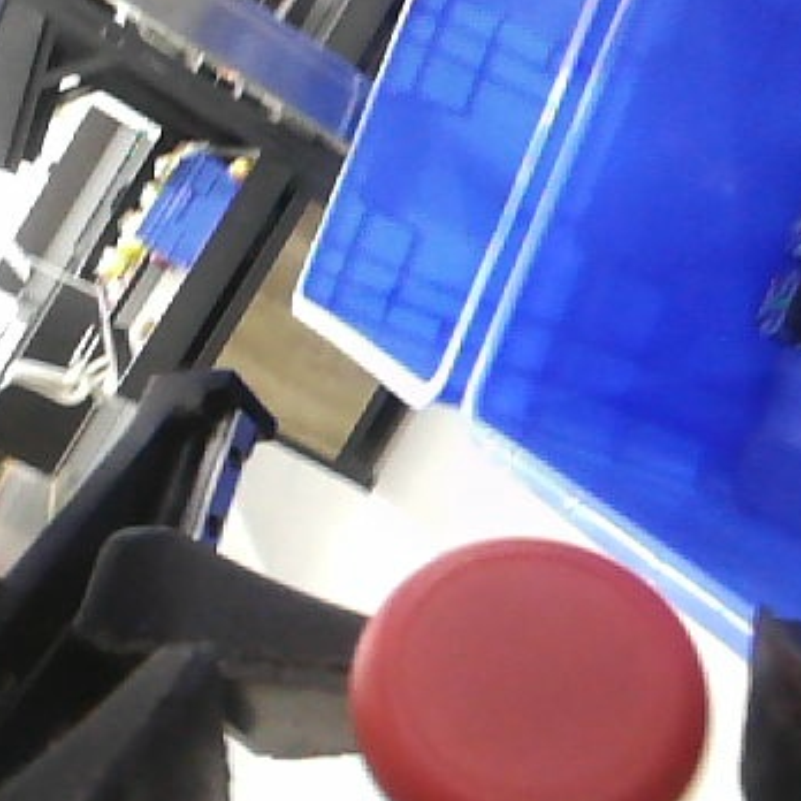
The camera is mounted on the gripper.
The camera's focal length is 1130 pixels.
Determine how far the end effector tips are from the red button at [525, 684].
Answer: Close to 0.5 centimetres.
